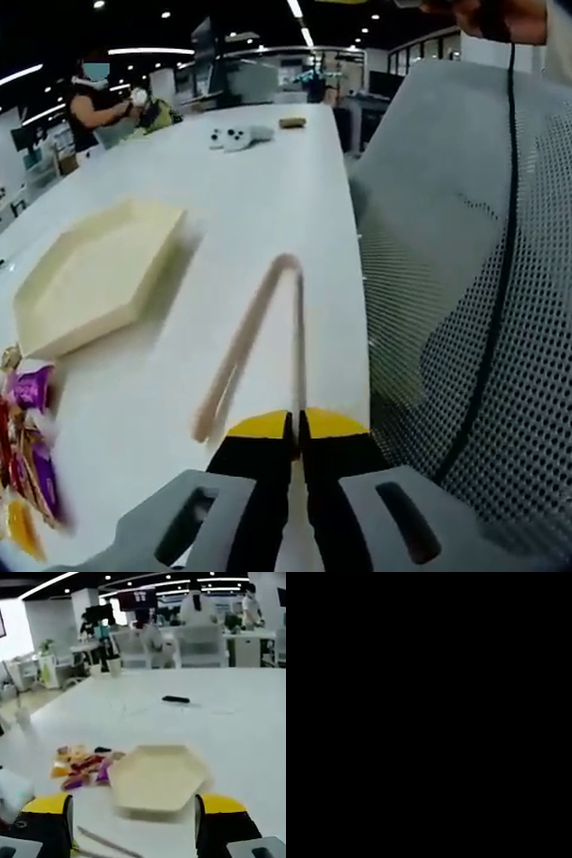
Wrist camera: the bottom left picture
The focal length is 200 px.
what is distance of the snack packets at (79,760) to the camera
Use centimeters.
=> 51.4
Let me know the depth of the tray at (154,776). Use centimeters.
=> 43.8
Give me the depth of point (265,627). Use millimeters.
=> 3311
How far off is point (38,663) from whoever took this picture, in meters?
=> 3.916
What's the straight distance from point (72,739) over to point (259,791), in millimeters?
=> 563
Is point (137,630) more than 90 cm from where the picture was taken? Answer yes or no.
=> Yes.
